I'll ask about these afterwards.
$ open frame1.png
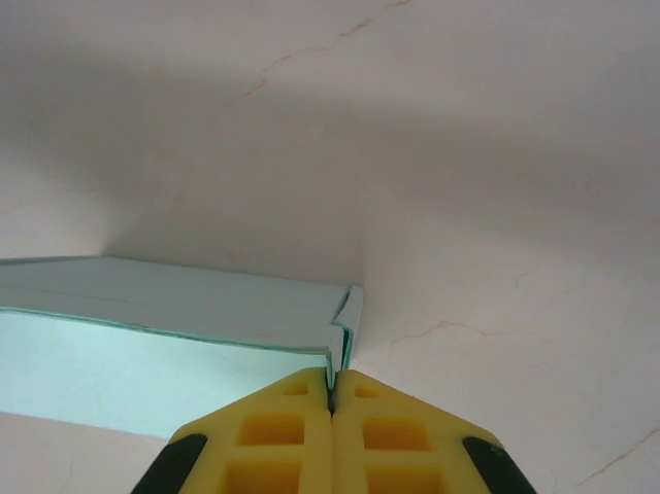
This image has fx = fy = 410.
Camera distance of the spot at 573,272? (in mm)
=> around 202 mm
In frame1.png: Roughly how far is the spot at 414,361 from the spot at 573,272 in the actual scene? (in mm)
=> around 91 mm
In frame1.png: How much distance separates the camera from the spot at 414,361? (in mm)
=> around 211 mm
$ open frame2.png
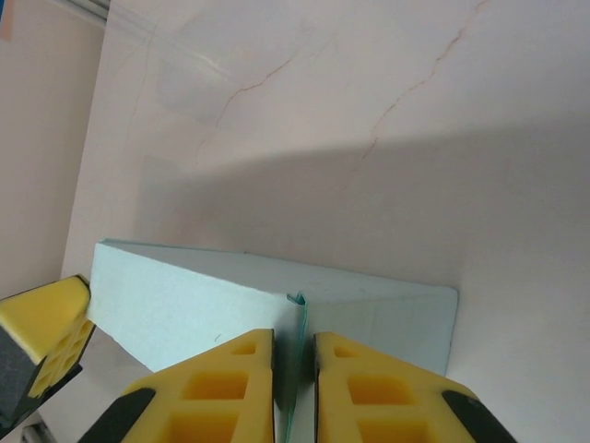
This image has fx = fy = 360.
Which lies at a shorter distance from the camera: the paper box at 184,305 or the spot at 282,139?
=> the paper box at 184,305
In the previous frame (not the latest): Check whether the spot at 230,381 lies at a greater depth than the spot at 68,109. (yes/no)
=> no
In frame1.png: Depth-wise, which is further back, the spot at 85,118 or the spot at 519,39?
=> the spot at 85,118
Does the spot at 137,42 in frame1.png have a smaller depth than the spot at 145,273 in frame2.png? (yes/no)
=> no
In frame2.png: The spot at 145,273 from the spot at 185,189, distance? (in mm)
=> around 204 mm
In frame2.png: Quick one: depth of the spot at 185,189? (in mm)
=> around 340 mm
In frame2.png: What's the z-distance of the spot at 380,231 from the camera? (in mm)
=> around 192 mm
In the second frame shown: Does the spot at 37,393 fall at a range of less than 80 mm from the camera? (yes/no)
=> no
